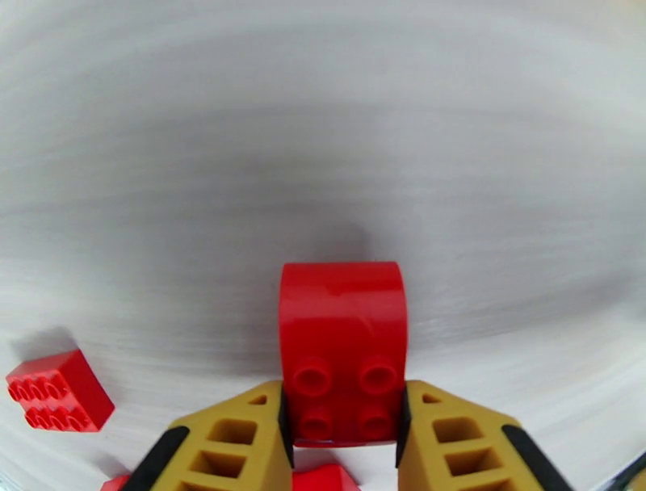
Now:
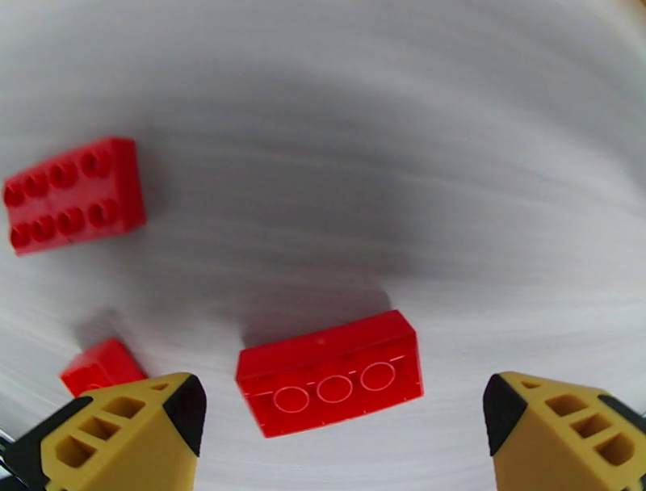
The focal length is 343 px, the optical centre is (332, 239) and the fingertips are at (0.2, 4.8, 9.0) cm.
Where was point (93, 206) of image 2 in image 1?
[68, 413]
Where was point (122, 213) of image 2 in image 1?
[90, 418]
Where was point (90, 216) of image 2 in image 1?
[69, 420]
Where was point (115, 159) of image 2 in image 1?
[67, 383]
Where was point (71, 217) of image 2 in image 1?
[57, 419]
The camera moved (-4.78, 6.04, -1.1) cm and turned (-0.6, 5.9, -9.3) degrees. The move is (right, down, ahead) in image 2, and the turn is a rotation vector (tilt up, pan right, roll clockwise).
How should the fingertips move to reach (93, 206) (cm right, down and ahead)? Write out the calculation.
Match in image 1: (68, 413)
Lens distortion: too large to triangulate
Depth by eye ≈ 8.6 cm
Right of the camera ≈ -7.6 cm
Down from the camera ≈ -1.0 cm
From the fingertips = (right, down, depth) - fingertips = (-7.6, -1.0, 8.6) - (0.2, 4.8, 9.0) = (-7.8, -5.8, -0.4) cm
Between the fingers? no
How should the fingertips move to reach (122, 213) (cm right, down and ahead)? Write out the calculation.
Match in image 1: (90, 418)
Lens distortion: too large to triangulate
Depth by eye ≈ 9.1 cm
Right of the camera ≈ -6.6 cm
Down from the camera ≈ -0.8 cm
From the fingertips = (right, down, depth) - fingertips = (-6.6, -0.8, 9.1) - (0.2, 4.8, 9.0) = (-6.8, -5.6, 0.1) cm
Between the fingers? no
